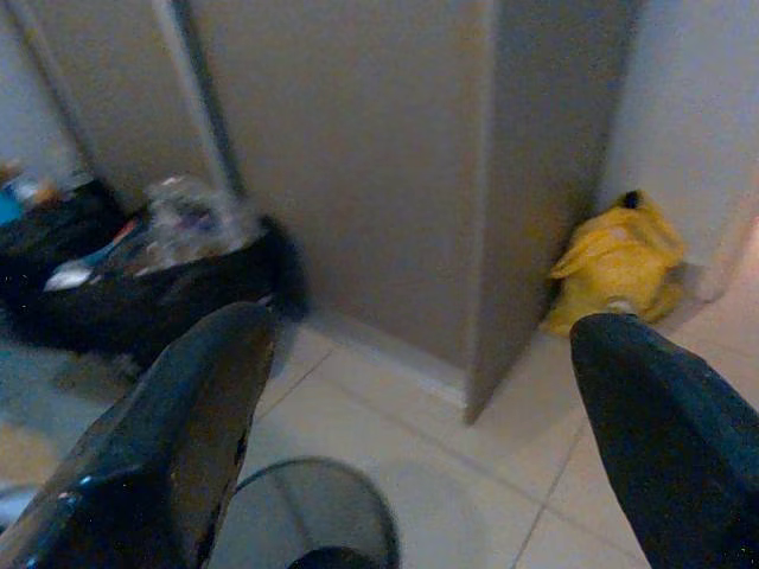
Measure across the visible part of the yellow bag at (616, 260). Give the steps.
Actual size ≈ 29.1 cm
Edges: (551, 271), (684, 250)
Size in pixels = √((684 − 551)² + (271 − 250)²) = 135 px
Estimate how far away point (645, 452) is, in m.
0.08
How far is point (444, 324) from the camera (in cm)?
87.0
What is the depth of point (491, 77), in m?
0.52
